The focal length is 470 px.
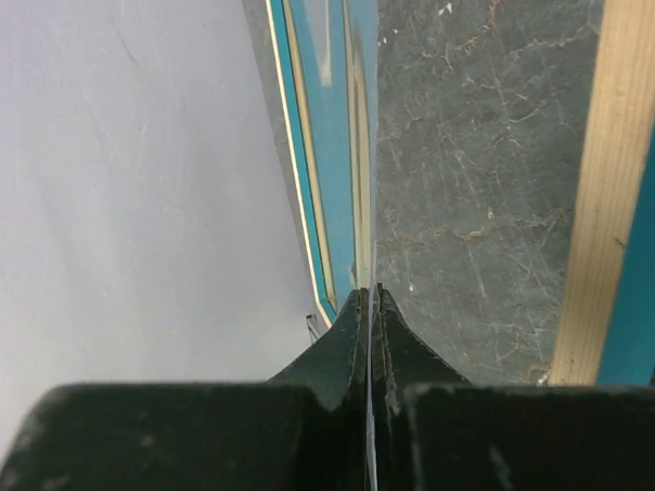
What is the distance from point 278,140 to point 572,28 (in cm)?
47.8

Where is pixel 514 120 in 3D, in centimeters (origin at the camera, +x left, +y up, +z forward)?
(-5.9, 3.9, 14.1)

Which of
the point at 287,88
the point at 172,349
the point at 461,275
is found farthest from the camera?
the point at 172,349

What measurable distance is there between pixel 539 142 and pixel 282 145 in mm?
453

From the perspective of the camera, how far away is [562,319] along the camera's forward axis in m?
0.107

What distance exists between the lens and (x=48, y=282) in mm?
639

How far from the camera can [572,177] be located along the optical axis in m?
0.124

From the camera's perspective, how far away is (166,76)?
630mm

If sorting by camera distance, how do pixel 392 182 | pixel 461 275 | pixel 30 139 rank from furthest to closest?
pixel 30 139
pixel 392 182
pixel 461 275

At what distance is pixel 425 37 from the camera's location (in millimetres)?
181

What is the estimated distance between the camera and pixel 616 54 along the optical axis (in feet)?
0.248

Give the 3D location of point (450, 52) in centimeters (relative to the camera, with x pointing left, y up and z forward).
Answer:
(-4.5, 7.0, 16.6)

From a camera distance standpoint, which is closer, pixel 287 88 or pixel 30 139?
pixel 287 88

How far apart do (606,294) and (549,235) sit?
0.051 metres

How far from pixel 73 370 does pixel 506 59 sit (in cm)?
69.4

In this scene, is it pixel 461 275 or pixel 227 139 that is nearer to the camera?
pixel 461 275

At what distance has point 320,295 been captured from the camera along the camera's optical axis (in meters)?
0.461

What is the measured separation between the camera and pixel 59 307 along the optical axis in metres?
0.647

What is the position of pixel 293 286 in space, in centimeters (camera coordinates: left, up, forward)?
(4.9, -6.2, 71.7)

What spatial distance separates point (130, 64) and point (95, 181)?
0.155m

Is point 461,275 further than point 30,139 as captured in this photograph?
No

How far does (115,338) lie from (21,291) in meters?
0.126

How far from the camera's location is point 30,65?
597 millimetres
